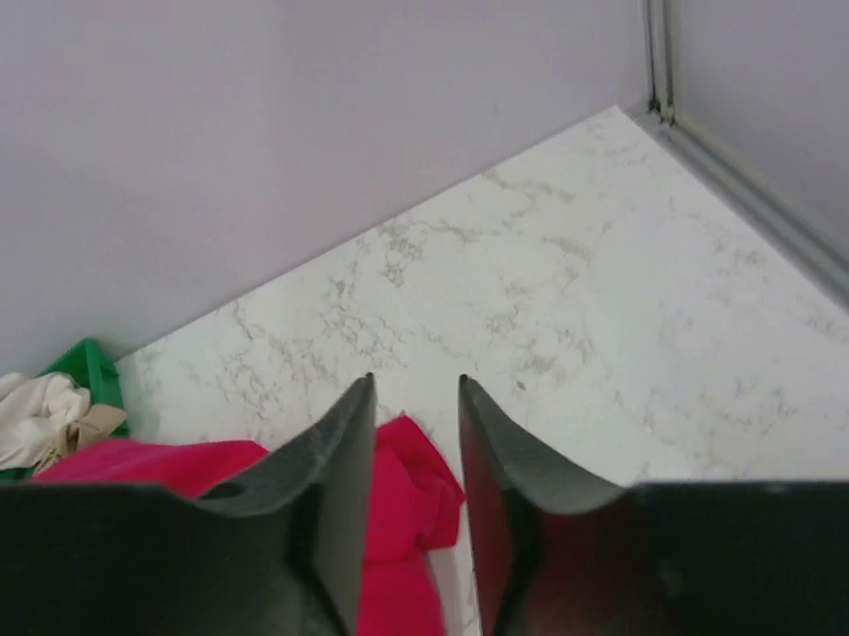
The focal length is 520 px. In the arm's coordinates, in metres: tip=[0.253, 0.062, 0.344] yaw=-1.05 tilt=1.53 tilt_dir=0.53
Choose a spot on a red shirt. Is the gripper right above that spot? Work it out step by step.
Red shirt: at (405, 497)
Going straight down, the gripper lands at: (598, 594)
Gap right in the picture ~ -0.144 m
Gap up in the picture ~ 0.084 m
Picture right, in the arm's axes = (cos(yaw), sin(yaw)) = (cos(-1.05), sin(-1.05)) = (0.498, -0.867)
Picture up, in the arm's axes = (-sin(yaw), cos(yaw)) = (0.867, 0.498)
Move = gap right * picture right + gap up * picture up = -0.144 * (0.498, -0.867) + 0.084 * (0.867, 0.498) = (0.001, 0.167) m
Target = tip + move = (0.253, 0.062) + (0.001, 0.167) = (0.254, 0.229) m
Distance to move = sqrt(0.001**2 + 0.167**2) = 0.167 m
Lined up (within 0.02 m)? 0.167 >= 0.02, so no
